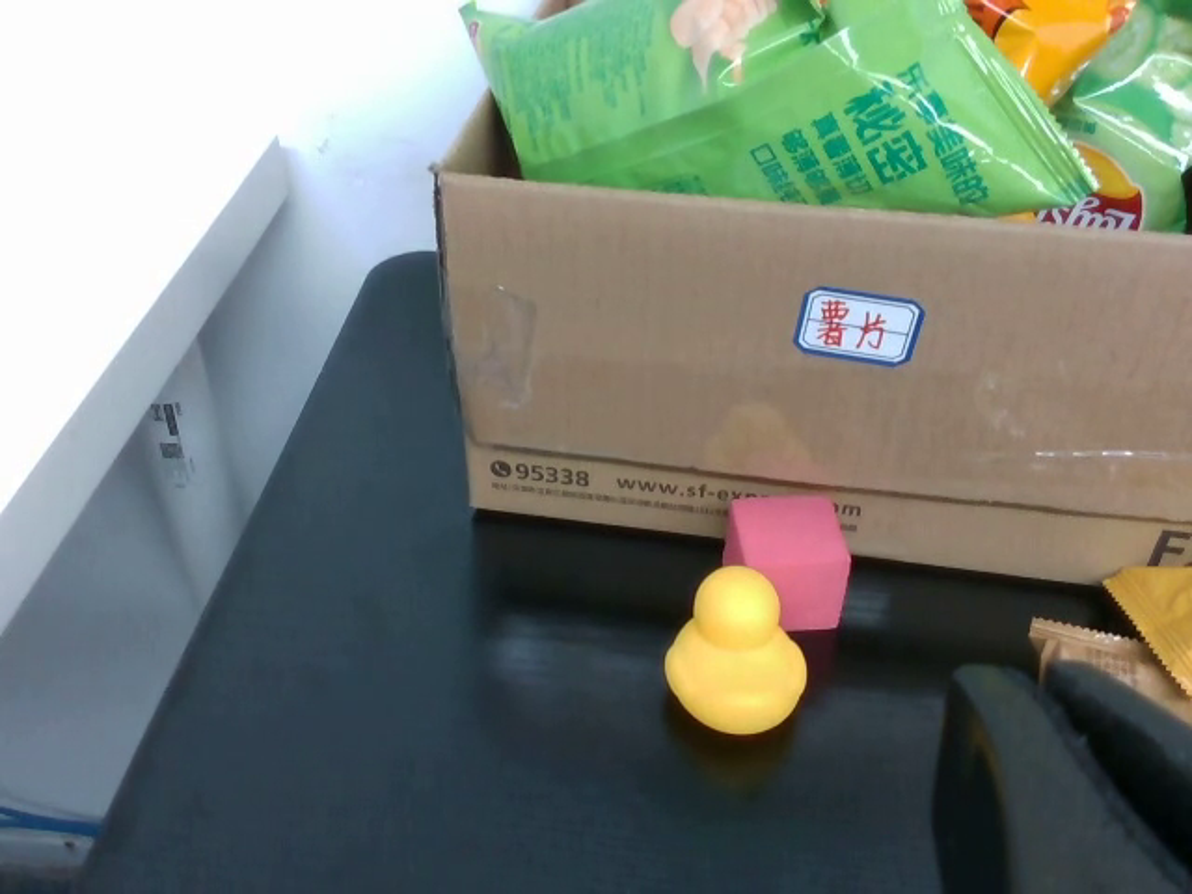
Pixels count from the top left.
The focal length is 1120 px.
- Along the camera's axes, how far is it from the duck located at (734, 669) to the tan snack packet located at (1151, 596) in each of left/right, up/down and forward/back? [inches] Round it.
- Right: 6 inches, then up: 1 inch, then forward: 1 inch.
- Considering the location of the brown packet located at (1056, 641), what displacement along the camera's left/right, up/down and forward/back would the box located at (667, 354) need to reach it? [inches] Round it.
- Right: 5 inches, then down: 4 inches, then forward: 1 inch.
- Is the duck too wide for the fingers, given they open to 3 inches? (yes/no)
- No.
